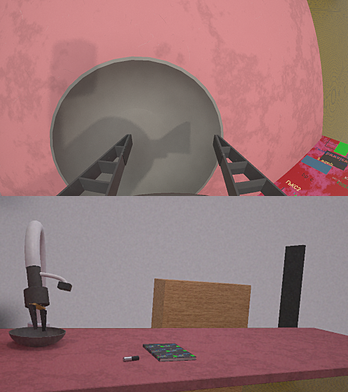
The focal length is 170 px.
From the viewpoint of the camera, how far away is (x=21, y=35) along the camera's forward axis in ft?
0.442

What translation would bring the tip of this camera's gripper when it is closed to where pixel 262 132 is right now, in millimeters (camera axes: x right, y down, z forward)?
(148, 21, 103)

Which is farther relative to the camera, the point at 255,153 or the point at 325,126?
the point at 325,126

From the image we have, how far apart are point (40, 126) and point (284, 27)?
397 millimetres

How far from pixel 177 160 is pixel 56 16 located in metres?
0.228

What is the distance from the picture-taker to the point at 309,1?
1.303 m

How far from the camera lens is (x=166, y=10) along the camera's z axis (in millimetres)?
180

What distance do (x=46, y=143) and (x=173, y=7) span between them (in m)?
0.228

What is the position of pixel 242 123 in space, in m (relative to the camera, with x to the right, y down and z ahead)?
(0.101, 0.038, 0.232)

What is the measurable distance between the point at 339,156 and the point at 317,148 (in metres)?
0.066

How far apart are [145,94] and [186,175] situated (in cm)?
11.0

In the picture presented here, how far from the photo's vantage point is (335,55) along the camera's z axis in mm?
1598

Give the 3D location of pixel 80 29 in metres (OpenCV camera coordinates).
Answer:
(-0.104, -0.076, 0.157)

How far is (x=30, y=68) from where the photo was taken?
0.145 meters

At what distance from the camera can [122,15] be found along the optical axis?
0.550ft

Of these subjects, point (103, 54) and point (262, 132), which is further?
point (262, 132)

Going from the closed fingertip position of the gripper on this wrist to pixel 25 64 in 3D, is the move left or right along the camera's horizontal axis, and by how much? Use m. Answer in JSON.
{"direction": "left", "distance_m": 0.174}

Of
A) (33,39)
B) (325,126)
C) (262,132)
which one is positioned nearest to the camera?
(33,39)

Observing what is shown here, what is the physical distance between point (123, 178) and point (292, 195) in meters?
0.311

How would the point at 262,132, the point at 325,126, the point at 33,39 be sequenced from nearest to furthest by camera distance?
the point at 33,39
the point at 262,132
the point at 325,126

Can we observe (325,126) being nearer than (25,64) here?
No

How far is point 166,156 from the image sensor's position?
0.201m

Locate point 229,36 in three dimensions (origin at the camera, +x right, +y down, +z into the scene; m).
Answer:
(0.073, -0.082, 0.206)

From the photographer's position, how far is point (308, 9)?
253 millimetres

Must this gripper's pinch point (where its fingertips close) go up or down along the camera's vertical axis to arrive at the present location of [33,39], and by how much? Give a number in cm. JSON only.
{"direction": "up", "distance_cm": 10.6}

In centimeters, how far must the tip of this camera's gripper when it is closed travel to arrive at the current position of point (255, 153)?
18.3

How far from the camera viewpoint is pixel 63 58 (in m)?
0.156
